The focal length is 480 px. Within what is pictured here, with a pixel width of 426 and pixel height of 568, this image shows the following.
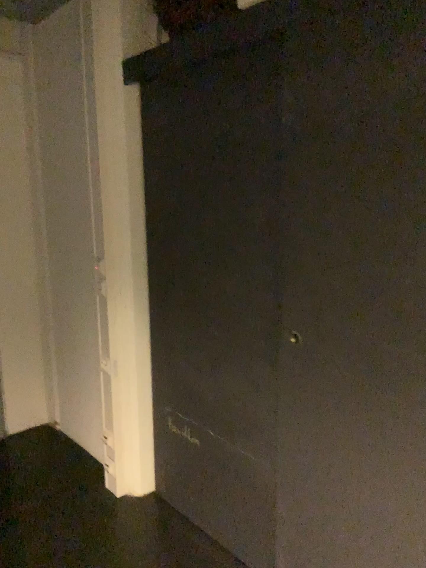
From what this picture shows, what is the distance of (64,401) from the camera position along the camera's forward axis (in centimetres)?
312

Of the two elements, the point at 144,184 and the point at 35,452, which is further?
the point at 35,452

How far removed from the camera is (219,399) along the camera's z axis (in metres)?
1.98

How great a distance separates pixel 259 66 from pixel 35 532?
2213 millimetres

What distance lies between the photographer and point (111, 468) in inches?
96.3

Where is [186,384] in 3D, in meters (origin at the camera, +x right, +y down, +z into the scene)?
(-0.12, 0.48, 2.16)

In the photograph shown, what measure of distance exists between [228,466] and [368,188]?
1283 mm

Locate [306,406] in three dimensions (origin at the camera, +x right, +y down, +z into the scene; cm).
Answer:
(31, 42, 157)

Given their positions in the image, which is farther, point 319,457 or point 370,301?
point 319,457

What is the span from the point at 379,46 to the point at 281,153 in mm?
418

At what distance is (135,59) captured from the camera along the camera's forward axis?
79.5 inches

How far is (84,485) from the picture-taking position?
257cm

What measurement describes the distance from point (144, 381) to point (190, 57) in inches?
58.5

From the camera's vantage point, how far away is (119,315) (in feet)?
7.59

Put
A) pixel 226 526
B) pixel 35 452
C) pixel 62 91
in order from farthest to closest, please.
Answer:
pixel 35 452 → pixel 62 91 → pixel 226 526

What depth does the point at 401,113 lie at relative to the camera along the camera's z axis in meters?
1.21

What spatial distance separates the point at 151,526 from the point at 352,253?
65.7 inches

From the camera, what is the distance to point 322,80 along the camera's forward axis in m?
1.38

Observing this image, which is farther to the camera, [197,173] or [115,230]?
[115,230]

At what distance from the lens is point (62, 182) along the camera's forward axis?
2754 millimetres

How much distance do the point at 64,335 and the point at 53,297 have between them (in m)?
0.25

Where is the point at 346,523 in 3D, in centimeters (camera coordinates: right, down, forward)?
(42, 77, 150)

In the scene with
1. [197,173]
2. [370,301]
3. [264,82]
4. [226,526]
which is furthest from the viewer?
[226,526]
